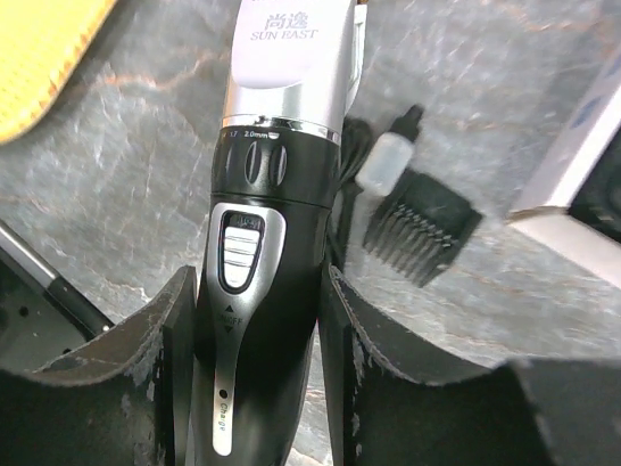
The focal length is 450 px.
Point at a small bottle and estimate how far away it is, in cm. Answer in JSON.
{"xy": [386, 163], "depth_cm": 24.2}
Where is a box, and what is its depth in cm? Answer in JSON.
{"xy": [539, 214], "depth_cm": 20.1}
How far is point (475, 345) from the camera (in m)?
0.239
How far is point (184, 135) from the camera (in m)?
0.283
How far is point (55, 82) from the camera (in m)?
0.279
